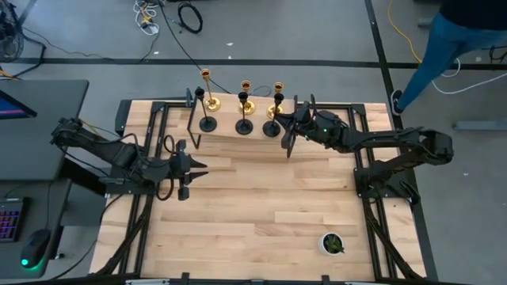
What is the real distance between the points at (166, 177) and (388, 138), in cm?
64.4
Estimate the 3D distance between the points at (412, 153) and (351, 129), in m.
0.193
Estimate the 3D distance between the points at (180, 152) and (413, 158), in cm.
68.6
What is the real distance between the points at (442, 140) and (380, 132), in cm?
15.2
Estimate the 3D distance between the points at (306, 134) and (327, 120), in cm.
10.6
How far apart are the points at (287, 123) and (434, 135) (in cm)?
41.8
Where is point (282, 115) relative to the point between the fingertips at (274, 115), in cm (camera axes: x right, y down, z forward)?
2.6, 0.2, -1.5
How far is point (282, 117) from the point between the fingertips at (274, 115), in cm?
3.1
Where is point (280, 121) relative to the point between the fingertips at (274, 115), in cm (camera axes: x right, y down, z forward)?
2.0, 2.4, -1.8
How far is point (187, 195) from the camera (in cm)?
72.4
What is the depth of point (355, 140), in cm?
76.8
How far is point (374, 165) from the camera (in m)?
0.912
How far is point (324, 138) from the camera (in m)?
0.806
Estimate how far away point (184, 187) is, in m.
0.727
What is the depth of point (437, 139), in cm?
68.4
